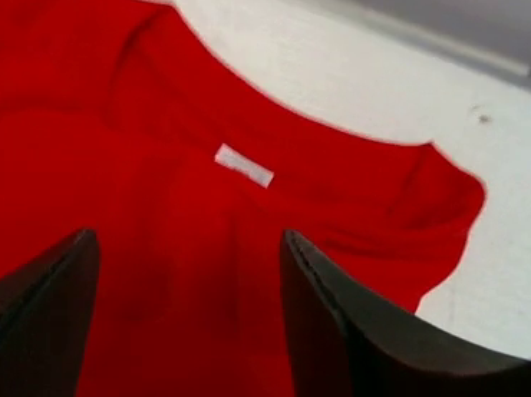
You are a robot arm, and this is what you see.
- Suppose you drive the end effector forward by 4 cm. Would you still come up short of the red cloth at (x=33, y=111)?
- Yes.
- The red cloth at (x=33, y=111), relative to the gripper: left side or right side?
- Left.
